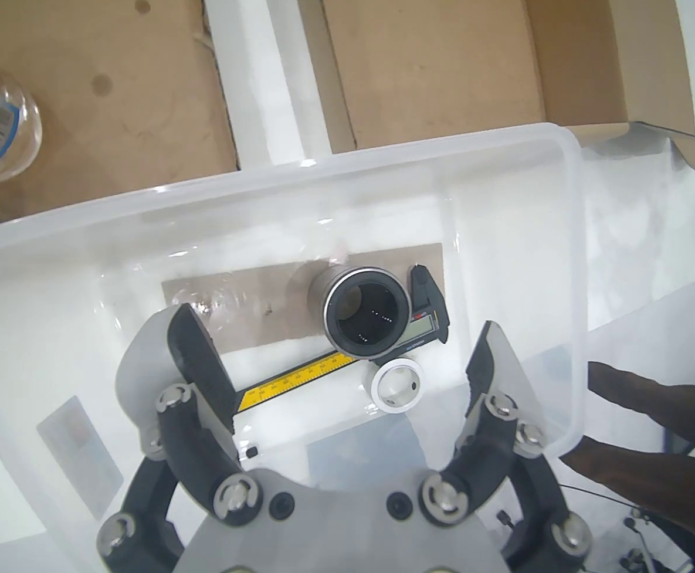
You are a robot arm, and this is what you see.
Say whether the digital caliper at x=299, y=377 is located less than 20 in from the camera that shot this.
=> Yes.
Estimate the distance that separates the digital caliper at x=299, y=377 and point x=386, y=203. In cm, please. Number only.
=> 15
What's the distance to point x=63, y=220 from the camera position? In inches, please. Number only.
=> 4
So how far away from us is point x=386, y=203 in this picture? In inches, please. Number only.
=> 9
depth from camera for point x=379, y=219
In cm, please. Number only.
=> 22
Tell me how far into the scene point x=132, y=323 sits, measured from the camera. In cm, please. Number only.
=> 18
